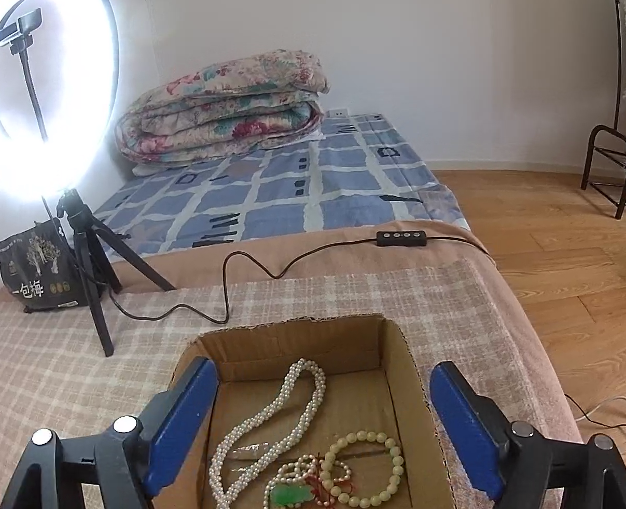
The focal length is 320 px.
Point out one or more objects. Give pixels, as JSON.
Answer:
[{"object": "black bag", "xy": [40, 266]}]

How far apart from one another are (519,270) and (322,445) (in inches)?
34.30

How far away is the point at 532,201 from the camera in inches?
45.18

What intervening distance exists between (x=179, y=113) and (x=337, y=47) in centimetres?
75.5

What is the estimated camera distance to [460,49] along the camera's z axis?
1135 mm

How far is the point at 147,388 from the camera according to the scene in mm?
279

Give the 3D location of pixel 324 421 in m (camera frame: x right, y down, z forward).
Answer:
(0.009, 0.131, 0.228)

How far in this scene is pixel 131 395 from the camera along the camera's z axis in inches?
10.67

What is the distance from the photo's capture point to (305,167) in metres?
0.795

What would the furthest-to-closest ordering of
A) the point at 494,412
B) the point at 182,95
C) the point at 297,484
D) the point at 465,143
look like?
1. the point at 465,143
2. the point at 182,95
3. the point at 297,484
4. the point at 494,412

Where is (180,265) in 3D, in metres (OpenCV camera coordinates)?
(-0.204, 0.015, 0.461)

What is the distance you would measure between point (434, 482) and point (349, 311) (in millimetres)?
208

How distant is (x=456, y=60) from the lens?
1.175 metres

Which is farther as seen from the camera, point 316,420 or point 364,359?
point 364,359

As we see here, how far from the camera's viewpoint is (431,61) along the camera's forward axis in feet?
3.913

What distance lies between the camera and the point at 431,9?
3.406 feet

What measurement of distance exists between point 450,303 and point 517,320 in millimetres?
84

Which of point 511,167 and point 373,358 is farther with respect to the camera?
point 511,167
